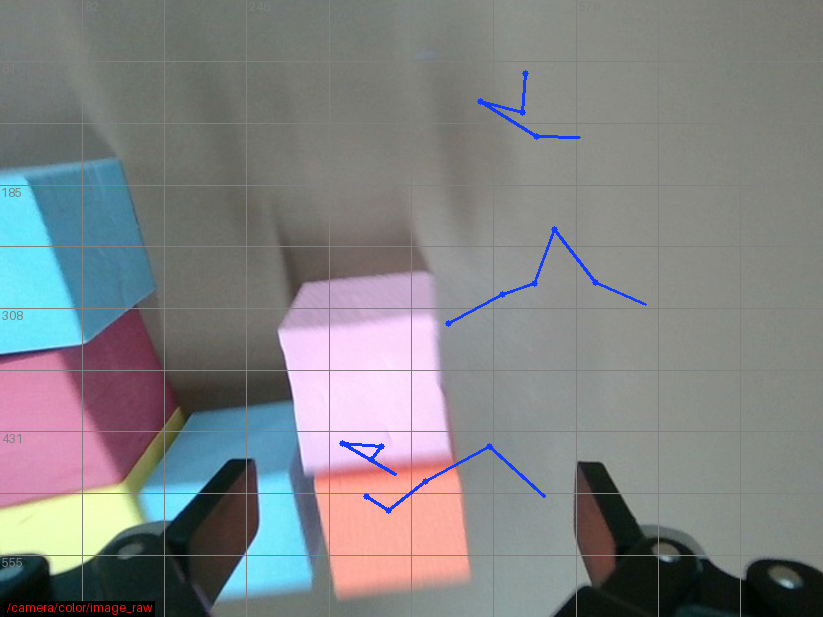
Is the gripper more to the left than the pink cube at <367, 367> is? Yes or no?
no
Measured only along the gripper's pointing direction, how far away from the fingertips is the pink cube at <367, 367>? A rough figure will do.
1 inch
